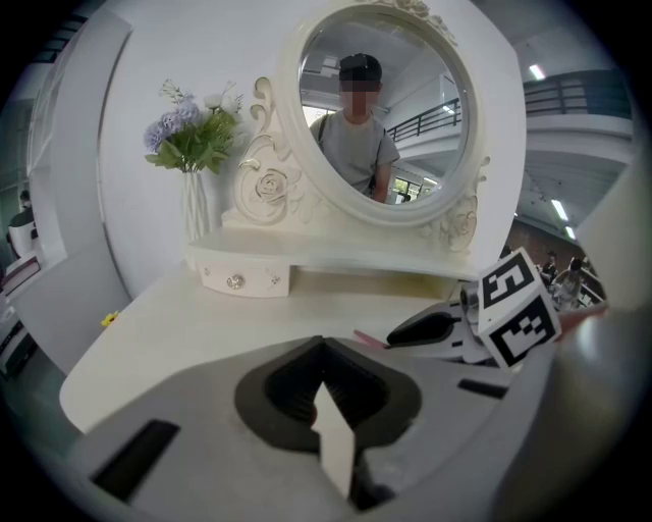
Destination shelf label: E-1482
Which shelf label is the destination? The destination shelf label is E-1482.
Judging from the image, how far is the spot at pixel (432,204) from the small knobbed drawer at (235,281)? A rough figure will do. About 18 in, straight-line.
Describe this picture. A wide-angle view past a gripper shows a white dressing table with an ornate oval mirror reflecting a person in a cap, beside a vase of flowers.
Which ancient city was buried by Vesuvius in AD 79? Pompeii was buried by the eruption of Vesuvius in AD 79.
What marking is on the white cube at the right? The white cube has black-and-white square marker patterns on its faces.
